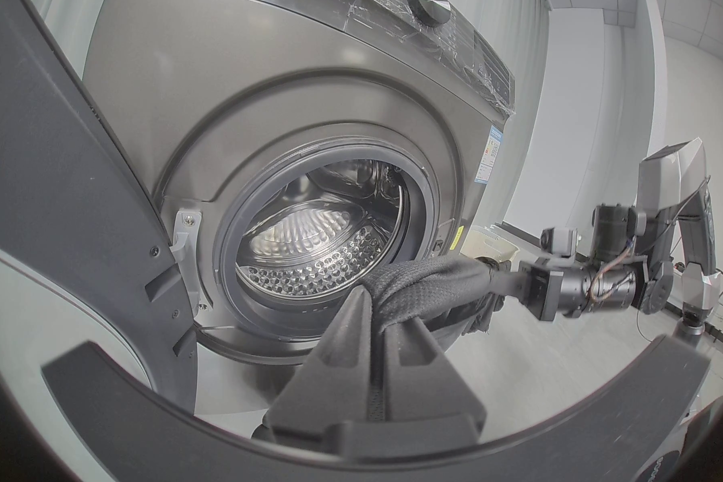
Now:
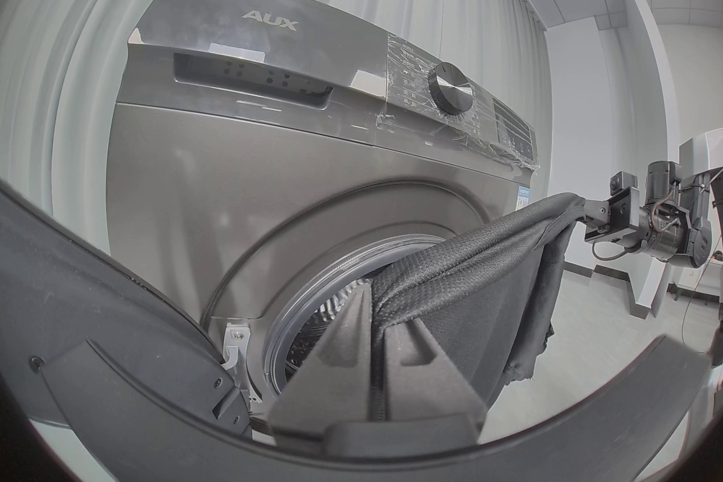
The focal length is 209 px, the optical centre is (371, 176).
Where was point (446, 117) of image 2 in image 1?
[421, 25]
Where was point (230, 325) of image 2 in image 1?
[182, 209]
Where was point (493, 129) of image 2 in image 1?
[470, 56]
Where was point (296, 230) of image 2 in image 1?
[257, 103]
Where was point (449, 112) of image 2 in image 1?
[424, 22]
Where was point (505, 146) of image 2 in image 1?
[480, 76]
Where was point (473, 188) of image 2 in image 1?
[443, 106]
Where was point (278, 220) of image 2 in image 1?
[240, 88]
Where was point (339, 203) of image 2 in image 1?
[303, 84]
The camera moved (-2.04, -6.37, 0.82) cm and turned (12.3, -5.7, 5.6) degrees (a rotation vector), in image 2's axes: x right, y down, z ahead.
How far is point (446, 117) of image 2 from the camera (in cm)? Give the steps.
Match in image 1: (421, 25)
Lens distortion: too large to triangulate
Estimated depth ~ 22.0 cm
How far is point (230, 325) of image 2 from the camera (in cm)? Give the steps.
Match in image 1: (182, 209)
Lens distortion: too large to triangulate
Estimated depth ~ 14.6 cm
